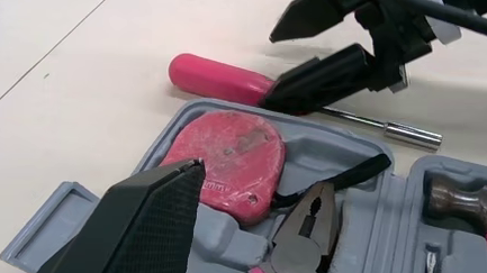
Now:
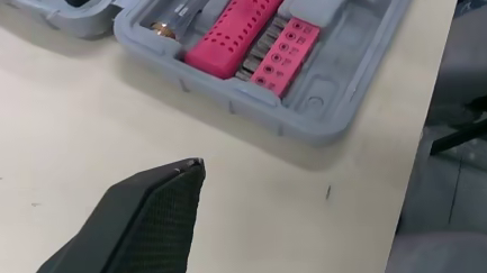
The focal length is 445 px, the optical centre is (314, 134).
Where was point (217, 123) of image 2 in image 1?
out of view
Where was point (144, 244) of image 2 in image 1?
on the gripper
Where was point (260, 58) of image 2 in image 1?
out of view
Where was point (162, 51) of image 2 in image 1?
out of view
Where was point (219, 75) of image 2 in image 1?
out of view
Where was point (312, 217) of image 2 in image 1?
out of view
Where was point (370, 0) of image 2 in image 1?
out of view
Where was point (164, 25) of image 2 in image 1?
out of view
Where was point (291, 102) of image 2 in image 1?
out of view
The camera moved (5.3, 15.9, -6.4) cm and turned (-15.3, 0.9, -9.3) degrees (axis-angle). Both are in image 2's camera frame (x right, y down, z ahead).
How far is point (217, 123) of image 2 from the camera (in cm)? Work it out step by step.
In image 1: out of view, so can't triangulate
Estimated depth ≈ 19.9 cm
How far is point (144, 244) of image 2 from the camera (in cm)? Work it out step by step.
In image 1: it moves with the camera, so can't triangulate
Estimated depth ≈ 6.9 cm
